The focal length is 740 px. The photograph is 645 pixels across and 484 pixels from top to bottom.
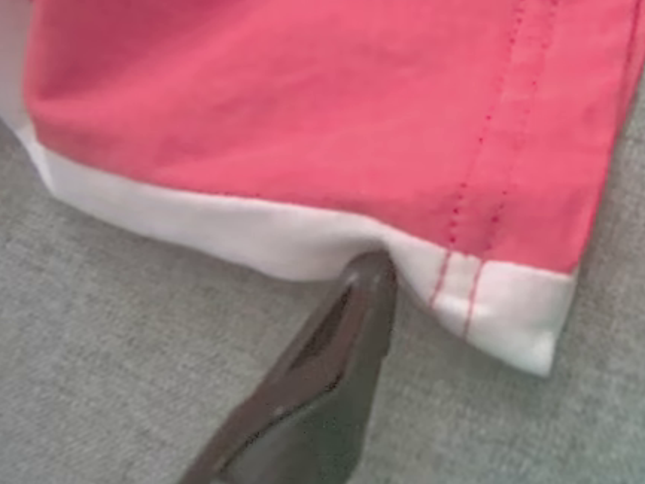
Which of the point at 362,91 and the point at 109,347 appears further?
the point at 109,347

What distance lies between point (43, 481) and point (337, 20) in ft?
0.284

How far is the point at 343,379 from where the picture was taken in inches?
3.44

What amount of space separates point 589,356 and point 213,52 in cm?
7.2

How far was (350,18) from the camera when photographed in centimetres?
11.6

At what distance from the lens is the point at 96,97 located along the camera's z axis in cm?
12.1

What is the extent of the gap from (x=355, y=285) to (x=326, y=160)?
1.9 cm

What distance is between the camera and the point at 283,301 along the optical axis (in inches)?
4.82

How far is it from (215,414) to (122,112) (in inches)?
1.86

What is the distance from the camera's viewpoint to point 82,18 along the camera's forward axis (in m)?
0.121

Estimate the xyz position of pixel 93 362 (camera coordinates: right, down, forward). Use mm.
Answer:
(-36, 20, 135)

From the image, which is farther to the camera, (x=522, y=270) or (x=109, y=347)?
(x=109, y=347)

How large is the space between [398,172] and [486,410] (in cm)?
3.6

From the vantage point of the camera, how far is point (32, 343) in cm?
14.2

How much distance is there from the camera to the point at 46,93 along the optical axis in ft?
0.400

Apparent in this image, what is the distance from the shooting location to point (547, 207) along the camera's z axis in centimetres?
9.9

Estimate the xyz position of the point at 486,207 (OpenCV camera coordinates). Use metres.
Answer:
(0.022, -0.005, 0.100)

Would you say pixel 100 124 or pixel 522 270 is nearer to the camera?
pixel 522 270

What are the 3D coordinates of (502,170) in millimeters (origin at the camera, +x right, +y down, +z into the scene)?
(25, -10, 102)

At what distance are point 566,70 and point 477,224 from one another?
1.17 inches

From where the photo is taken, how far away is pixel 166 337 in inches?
5.13
